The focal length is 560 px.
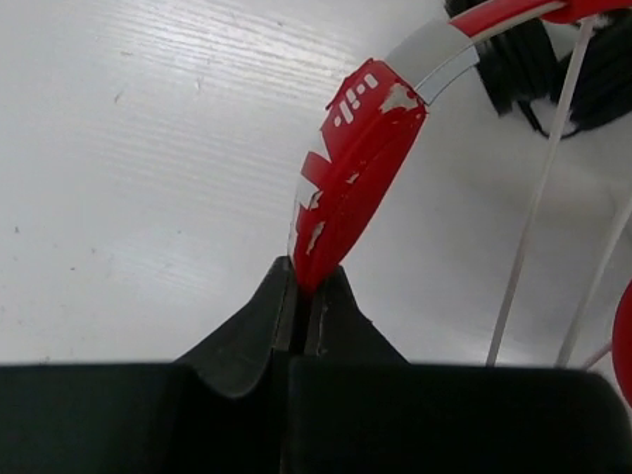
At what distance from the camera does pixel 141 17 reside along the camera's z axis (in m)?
0.31

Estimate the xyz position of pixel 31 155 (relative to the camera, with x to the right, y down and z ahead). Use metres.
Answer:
(-0.174, -0.050, 0.340)

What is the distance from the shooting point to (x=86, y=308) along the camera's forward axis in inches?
14.32

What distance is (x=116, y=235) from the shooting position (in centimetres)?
34.8

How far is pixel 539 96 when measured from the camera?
9.90 inches

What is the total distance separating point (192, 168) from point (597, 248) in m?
0.24

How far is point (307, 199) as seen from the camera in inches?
4.58

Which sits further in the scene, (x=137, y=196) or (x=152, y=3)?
(x=137, y=196)

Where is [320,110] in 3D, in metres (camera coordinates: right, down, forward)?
(0.003, -0.072, 0.312)

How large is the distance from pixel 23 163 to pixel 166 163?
0.09 metres

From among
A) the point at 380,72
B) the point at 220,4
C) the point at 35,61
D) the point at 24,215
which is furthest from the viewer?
the point at 24,215

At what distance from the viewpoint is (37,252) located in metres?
0.36

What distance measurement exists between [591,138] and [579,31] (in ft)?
0.24

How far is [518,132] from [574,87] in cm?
5.8

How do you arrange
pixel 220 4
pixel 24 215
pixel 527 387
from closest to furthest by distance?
pixel 527 387, pixel 220 4, pixel 24 215

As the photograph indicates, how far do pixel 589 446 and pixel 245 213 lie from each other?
30.9 cm

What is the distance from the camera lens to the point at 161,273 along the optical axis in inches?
13.82

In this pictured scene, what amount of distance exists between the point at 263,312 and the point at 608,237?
272 millimetres

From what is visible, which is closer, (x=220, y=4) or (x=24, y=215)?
(x=220, y=4)

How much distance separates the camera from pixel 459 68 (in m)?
0.10

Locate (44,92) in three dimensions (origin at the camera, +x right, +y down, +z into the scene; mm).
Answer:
(-161, -86, 328)

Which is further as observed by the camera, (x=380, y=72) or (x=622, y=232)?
(x=622, y=232)

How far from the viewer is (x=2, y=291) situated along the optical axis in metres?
0.37
